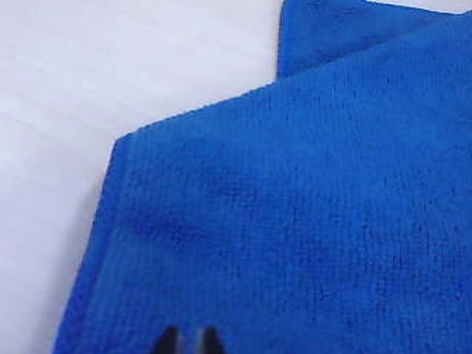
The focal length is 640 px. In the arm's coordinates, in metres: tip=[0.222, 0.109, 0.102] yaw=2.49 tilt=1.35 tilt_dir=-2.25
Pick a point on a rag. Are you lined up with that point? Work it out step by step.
Rag: pixel (396, 215)
Where the gripper would land if lowered straight down: below the image
Gap right in the image ≈ 0.059 m
Gap up in the image ≈ 0.069 m
Image right, in the arm's axes = (cos(yaw), sin(yaw)) = (cos(2.49), sin(2.49)) = (-0.795, 0.606)
Image up, in the arm's axes = (-sin(yaw), cos(yaw)) = (-0.606, -0.795)
Move = gap right * image right + gap up * image up = 0.059 * (-0.795, 0.606) + 0.069 * (-0.606, -0.795) = (-0.089, -0.019) m
Target = tip + move = (0.222, 0.109) + (-0.089, -0.019) = (0.133, 0.090) m
Length of the move = sqrt((-0.089)^2 + (-0.019)^2) = 0.091 m
Lined up (within 0.02 m)? 0.091 >= 0.02, so no
